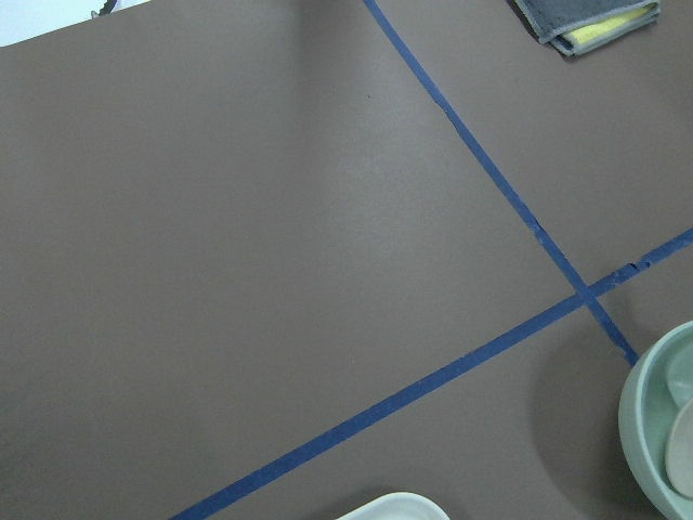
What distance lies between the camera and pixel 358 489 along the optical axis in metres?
0.305

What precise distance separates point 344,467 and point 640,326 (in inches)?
9.03

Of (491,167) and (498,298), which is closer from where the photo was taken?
(498,298)

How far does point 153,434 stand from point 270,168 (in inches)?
8.01

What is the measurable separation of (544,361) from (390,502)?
0.139m

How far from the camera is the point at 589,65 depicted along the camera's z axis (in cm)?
44.8

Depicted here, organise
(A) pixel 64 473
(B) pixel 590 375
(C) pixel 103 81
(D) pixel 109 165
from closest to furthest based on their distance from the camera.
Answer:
(A) pixel 64 473 < (B) pixel 590 375 < (D) pixel 109 165 < (C) pixel 103 81

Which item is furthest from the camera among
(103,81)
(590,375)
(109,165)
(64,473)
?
(103,81)

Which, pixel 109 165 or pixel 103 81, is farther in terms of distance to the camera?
pixel 103 81

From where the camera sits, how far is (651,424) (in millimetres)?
318

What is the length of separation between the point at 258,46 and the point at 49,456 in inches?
13.57

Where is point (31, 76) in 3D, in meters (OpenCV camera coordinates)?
(-0.255, -0.151, 0.405)

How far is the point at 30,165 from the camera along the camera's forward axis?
14.72 inches

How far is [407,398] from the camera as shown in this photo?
0.328m

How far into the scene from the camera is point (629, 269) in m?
0.373

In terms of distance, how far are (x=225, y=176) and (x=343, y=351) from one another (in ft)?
0.525

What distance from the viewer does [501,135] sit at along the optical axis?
412 millimetres

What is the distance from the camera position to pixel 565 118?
42.3 cm

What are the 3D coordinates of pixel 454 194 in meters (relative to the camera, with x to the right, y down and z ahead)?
(0.083, -0.053, 0.389)

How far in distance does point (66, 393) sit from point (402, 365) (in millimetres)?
214

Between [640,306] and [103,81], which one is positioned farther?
[103,81]

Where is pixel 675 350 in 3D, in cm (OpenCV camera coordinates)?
(20.3, 5.4, 31.1)

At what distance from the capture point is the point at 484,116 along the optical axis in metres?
0.418
